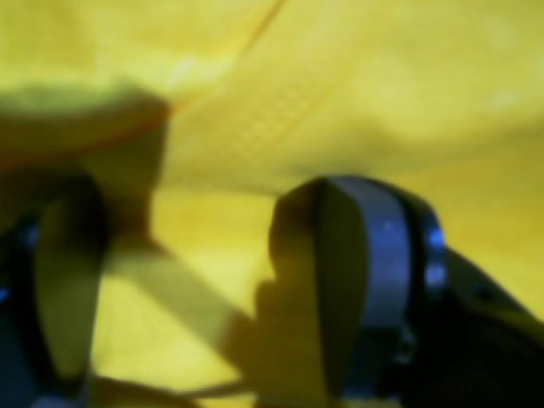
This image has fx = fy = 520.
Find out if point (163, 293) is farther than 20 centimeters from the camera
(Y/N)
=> N
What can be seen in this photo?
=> A yellow cloth and the two dark jaws of a gripper.
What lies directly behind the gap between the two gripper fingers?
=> Yellow fabric
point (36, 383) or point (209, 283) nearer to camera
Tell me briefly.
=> Point (36, 383).
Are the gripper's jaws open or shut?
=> Open, with a gap between them
